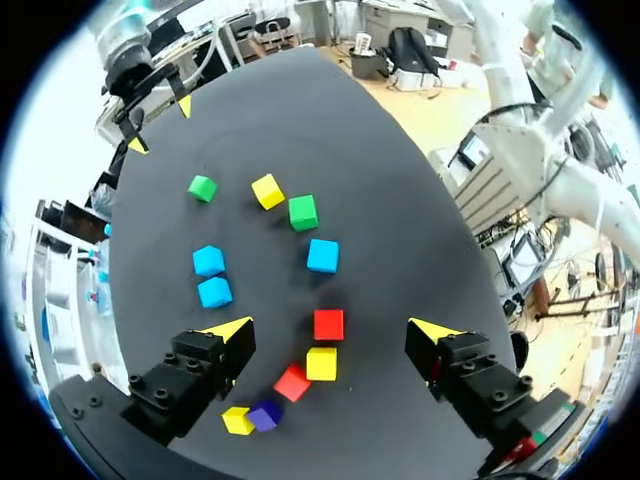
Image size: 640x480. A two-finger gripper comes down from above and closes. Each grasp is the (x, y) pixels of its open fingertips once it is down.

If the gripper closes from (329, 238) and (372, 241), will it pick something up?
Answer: No

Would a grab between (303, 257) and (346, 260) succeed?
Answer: Yes

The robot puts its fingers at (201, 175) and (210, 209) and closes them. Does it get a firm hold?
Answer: Yes

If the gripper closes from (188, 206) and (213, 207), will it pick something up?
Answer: No

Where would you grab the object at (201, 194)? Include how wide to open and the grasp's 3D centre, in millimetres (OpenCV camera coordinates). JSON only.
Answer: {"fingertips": [[195, 209], [215, 174]], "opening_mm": 67, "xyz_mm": [-200, -85, 289]}

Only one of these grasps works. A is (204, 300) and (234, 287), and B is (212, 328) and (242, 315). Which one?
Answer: A

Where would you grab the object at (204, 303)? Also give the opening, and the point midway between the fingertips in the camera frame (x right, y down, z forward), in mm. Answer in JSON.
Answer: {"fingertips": [[197, 296], [243, 294]], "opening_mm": 77, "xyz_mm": [-145, 67, 242]}

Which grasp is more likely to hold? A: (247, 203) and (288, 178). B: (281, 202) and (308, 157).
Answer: A

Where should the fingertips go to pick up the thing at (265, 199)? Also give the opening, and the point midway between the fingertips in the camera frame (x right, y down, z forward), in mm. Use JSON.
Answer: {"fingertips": [[254, 204], [286, 185]], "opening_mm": 51, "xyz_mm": [-81, -68, 275]}

